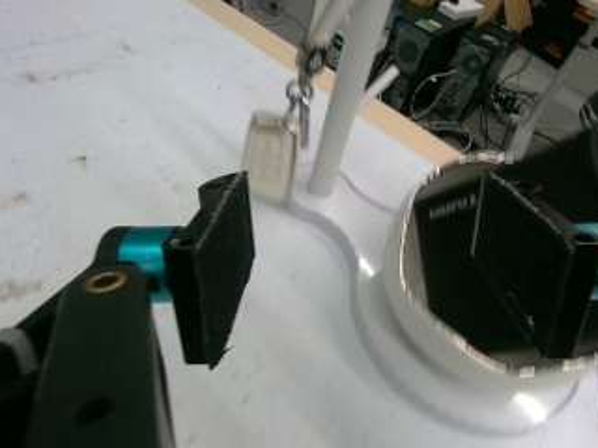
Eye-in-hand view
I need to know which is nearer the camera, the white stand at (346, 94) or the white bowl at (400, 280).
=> The white bowl
